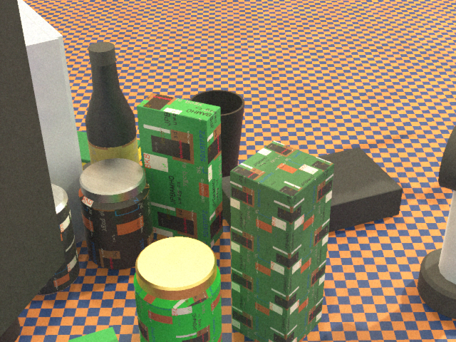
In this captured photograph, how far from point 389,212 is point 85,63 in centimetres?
68.0

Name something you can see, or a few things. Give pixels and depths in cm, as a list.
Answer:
- box [279, 242]: 62.9 cm

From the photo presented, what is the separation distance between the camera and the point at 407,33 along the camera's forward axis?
141.2 cm

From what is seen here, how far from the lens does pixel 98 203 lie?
2.519ft

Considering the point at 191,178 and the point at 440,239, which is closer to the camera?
the point at 191,178

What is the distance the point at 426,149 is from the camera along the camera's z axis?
3.400ft

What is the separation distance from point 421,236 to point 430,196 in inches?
3.59

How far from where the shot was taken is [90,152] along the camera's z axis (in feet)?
2.795

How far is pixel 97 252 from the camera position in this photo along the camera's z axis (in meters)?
0.806

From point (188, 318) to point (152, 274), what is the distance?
0.164 ft

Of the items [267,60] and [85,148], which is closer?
[85,148]

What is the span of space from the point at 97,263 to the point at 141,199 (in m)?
0.102

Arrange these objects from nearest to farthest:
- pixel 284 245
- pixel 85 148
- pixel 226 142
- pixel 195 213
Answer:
pixel 284 245 < pixel 195 213 < pixel 226 142 < pixel 85 148

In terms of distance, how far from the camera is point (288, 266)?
637 mm

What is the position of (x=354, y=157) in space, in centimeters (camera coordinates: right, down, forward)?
(17.1, -1.8, 94.2)

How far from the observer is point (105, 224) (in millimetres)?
777

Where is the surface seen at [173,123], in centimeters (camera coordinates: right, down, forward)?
(-6.1, -5.3, 77.3)

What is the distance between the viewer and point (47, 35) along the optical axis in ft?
2.398
